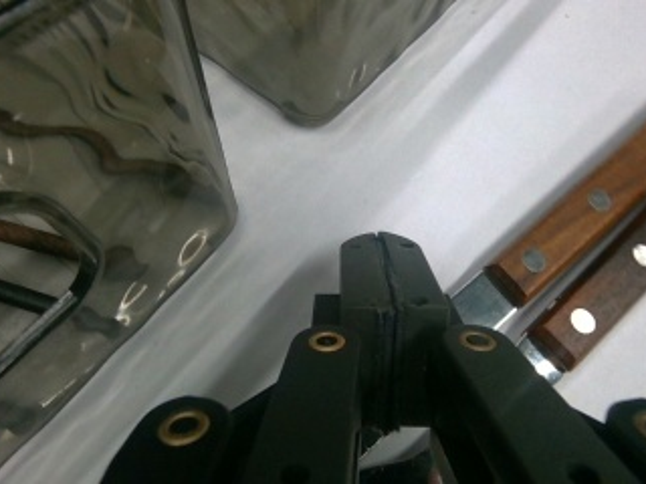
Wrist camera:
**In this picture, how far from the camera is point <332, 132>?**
0.133 metres

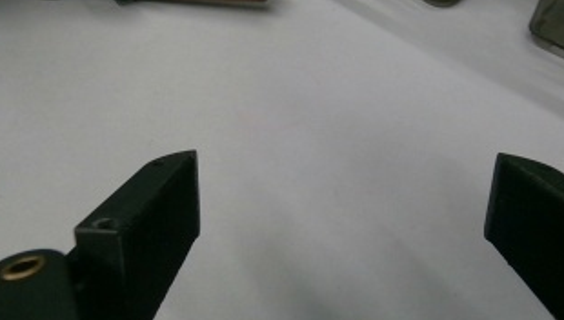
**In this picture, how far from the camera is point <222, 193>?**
0.151 metres

